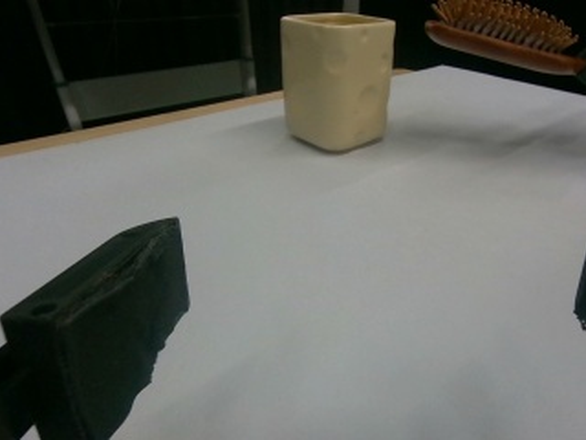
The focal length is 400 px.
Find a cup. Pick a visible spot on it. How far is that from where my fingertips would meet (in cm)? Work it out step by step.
Where the fingertips would meet: at (378, 246), depth: about 11.4 cm
Cup: at (337, 77), depth: about 33.2 cm
Forward = object depth - fingertip depth = 33.2 - 11.4 = 21.8 cm
Right of the fingertips: about -1.5 cm
Down from the fingertips: about -12.7 cm
Distance = sqrt(forward^2 + right^2 + down^2) = sqrt(21.8^2 + (-1.5)^2 + (-12.7)^2) = 25.3 cm
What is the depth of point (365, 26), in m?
0.324
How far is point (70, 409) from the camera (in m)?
0.057
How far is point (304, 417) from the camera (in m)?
0.157
